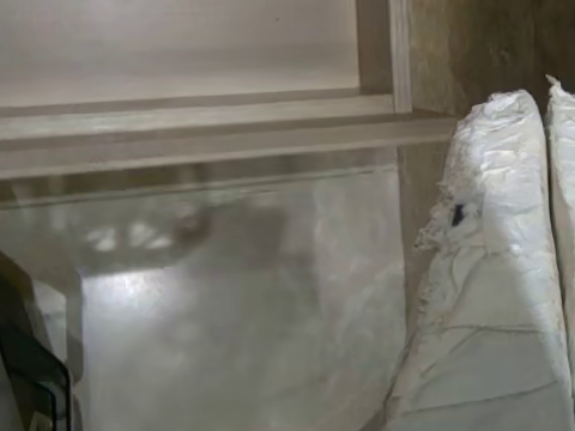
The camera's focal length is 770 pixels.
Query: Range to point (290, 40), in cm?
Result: about 73.4cm
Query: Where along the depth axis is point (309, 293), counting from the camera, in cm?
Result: about 106.9cm
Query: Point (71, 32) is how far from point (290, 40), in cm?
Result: about 18.5cm
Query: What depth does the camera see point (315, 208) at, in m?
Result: about 1.053m
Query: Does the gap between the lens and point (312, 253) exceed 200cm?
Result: no
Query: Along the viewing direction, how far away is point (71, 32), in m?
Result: about 0.704m
